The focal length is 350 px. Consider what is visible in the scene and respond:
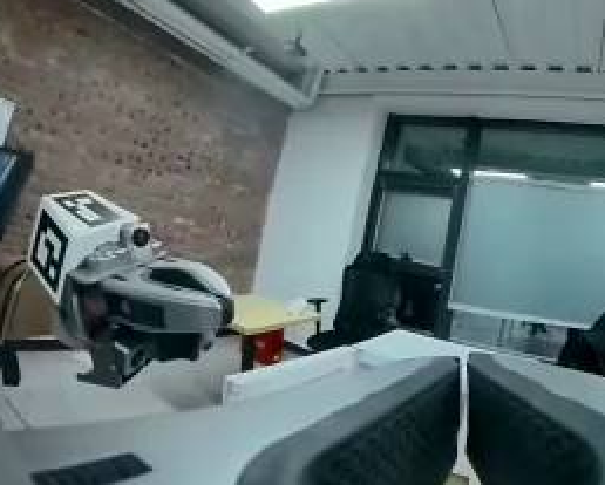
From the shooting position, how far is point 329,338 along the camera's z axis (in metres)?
2.91

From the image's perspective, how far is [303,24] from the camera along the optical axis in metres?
2.86

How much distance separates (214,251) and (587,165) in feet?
12.20

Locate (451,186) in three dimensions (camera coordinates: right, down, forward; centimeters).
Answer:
(138.4, -52.5, 316.0)

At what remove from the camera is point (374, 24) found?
2546 mm

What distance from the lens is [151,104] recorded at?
119.22 inches

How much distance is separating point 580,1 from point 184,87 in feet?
10.63

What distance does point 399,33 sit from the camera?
8.380 ft

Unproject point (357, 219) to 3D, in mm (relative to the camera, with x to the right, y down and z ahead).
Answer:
(529, -227, 3549)

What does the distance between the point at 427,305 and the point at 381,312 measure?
624 mm

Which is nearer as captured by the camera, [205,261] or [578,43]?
[578,43]

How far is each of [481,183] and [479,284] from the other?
3.170 ft

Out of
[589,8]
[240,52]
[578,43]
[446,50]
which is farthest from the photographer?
[240,52]

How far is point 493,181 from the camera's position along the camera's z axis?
2.92 m

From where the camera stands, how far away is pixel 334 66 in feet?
11.79

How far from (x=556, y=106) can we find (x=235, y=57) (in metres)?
2.85

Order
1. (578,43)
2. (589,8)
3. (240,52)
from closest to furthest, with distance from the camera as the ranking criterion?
(589,8) < (578,43) < (240,52)

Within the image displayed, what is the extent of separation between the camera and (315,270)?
146.48 inches

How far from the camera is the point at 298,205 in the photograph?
12.937 feet

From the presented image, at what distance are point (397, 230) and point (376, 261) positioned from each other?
0.61m

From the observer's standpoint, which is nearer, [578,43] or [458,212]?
[578,43]

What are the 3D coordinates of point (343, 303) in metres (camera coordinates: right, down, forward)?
(0.340, 0.535, 3.197)
